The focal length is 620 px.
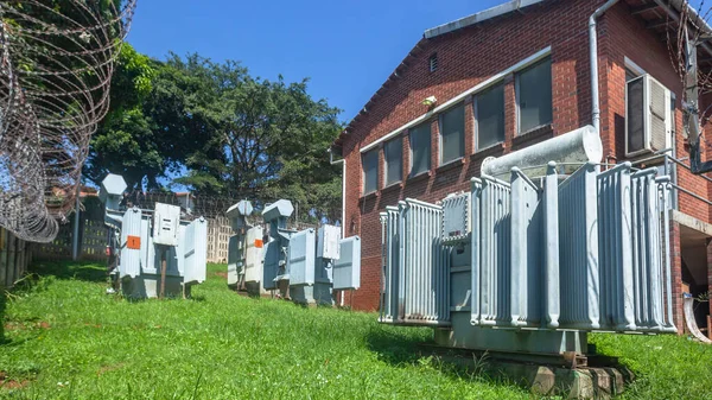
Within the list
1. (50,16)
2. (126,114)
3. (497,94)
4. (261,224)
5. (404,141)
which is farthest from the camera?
(126,114)

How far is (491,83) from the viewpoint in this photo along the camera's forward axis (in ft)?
43.7

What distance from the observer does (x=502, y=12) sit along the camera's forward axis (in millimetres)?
13023

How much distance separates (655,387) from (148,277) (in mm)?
9888

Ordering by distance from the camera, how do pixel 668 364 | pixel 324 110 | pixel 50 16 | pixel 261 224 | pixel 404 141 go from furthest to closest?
pixel 324 110 > pixel 261 224 > pixel 404 141 > pixel 50 16 > pixel 668 364

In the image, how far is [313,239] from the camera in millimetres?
14375

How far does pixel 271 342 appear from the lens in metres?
7.55

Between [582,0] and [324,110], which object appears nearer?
[582,0]

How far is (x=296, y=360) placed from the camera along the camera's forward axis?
6.45 m

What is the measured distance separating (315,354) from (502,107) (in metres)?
8.05

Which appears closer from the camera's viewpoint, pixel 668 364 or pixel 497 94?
pixel 668 364

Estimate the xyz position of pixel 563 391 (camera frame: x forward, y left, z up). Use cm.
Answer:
(554, -184, -170)

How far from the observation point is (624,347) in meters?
7.54

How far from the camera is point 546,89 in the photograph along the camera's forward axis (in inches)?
472

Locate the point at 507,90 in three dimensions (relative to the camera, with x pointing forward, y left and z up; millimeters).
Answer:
(12812, -3111, 2245)

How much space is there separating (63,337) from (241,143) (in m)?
27.0

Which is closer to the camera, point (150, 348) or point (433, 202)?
point (150, 348)

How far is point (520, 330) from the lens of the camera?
6.10 meters

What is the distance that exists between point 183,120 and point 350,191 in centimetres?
1762

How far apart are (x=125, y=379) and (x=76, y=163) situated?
3.59 meters

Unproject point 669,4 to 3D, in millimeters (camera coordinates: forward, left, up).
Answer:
(10680, -5380, 3356)

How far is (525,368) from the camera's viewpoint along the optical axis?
6.00 m

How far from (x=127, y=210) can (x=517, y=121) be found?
8.18m
